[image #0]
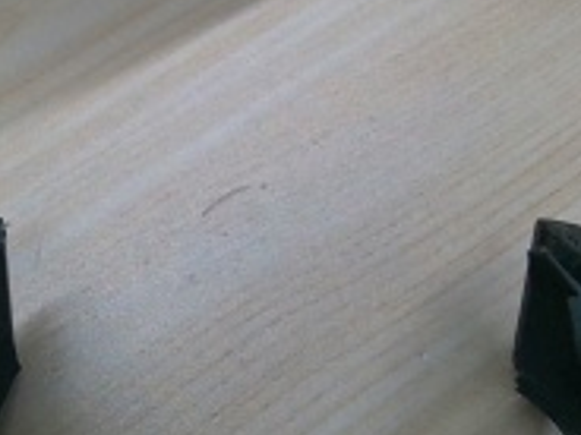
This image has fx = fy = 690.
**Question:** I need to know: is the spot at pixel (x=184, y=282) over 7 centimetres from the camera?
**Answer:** Yes.

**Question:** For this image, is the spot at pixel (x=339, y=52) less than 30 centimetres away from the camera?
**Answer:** Yes.

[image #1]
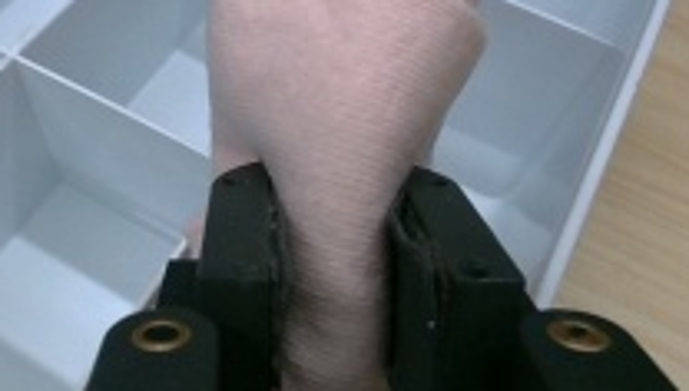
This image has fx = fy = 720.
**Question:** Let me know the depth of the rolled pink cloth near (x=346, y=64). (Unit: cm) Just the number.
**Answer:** 8.8

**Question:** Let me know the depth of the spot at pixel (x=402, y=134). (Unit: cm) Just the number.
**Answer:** 9.0

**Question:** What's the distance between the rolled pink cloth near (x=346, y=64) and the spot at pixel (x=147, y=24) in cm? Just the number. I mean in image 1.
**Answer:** 14.1

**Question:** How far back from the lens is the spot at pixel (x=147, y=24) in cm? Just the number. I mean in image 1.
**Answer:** 21.2

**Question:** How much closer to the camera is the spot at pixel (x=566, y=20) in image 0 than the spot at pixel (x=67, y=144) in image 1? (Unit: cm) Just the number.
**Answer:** 3.6

